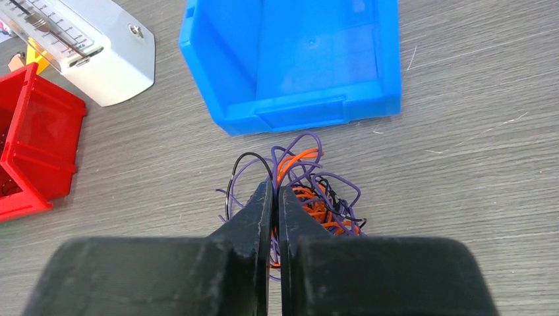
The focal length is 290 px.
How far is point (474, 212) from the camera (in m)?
0.205
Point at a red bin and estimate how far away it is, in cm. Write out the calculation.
Location: (41, 110)
Edges: (43, 78), (43, 210)
Span in the image = 210 − 78 = 132 px
Actual span ≈ 16.5 cm
Depth = focal length × actual span ÷ span in the image = 290 × 16.5 ÷ 132 = 36.2 cm
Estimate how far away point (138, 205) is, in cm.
31.6
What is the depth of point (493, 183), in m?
0.207
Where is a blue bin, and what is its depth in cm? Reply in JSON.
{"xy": [294, 59], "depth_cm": 30.8}
